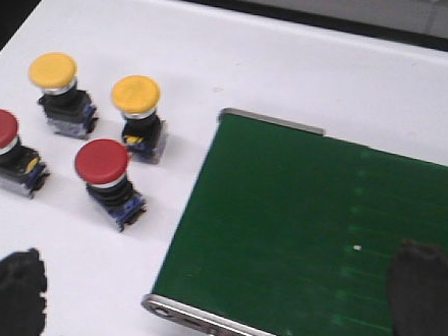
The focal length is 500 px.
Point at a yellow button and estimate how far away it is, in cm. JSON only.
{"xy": [54, 70], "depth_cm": 39.8}
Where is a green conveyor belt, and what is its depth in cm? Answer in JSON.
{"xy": [295, 221], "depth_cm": 32.6}
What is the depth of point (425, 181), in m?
0.340
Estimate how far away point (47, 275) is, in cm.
38.1
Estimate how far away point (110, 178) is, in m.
0.344
